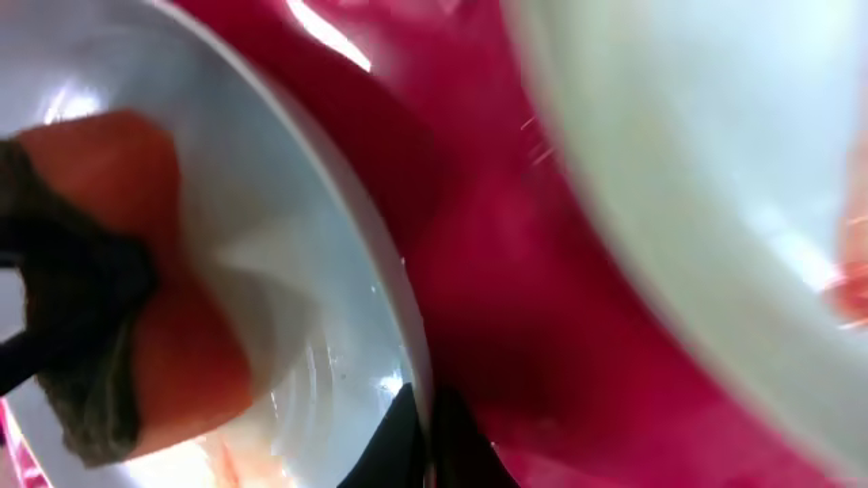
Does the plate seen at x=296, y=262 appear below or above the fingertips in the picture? Above.
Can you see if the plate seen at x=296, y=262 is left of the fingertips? Yes.
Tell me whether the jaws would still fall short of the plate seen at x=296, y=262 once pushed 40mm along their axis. No.
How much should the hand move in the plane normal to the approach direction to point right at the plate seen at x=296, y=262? Left 31mm and up 25mm.
